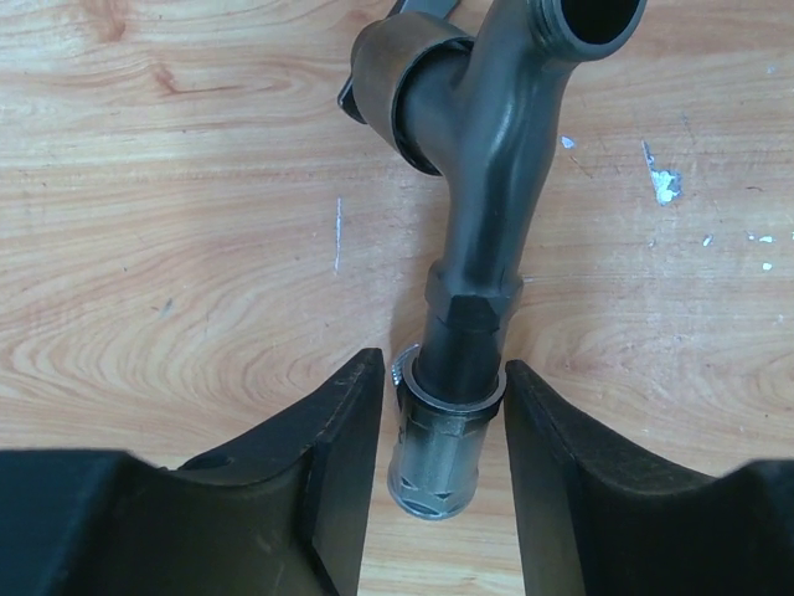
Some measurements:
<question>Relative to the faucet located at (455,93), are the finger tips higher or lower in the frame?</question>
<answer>lower</answer>
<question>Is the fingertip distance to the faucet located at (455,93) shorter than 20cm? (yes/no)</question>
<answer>yes</answer>
